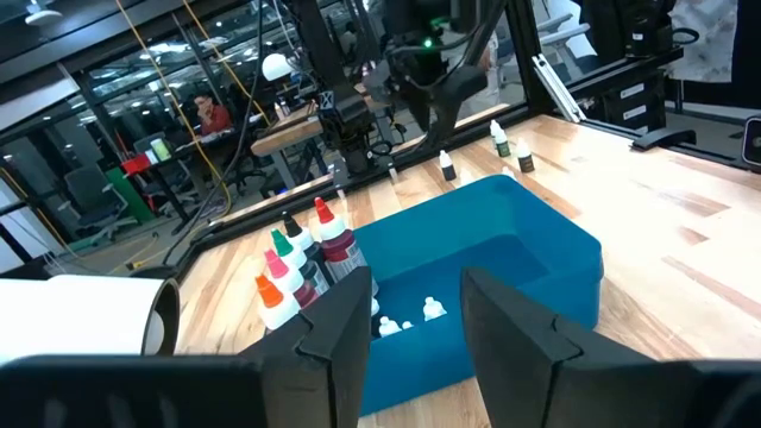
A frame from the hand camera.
Sideways distance, fingertips to the small bottle @ 289,281, in centimeters? Round it. Answer in a sentence.
Answer: My estimate is 8 centimeters to the left.
The taller red bottle @ 345,257 within 40 centimeters of the fingers' ends? Reply YES or NO.
Answer: YES
Give the straight-line distance between the blue tray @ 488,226 and the tool tip. (Unit: centimeters) Round it. Answer in a sentence.
Answer: It's 33 centimeters.
Tell me the along-axis distance from the gripper's tips to the small bottle @ 289,281. (Unit: centimeters) Round it. Tell me briefly.
Answer: About 17 centimeters.
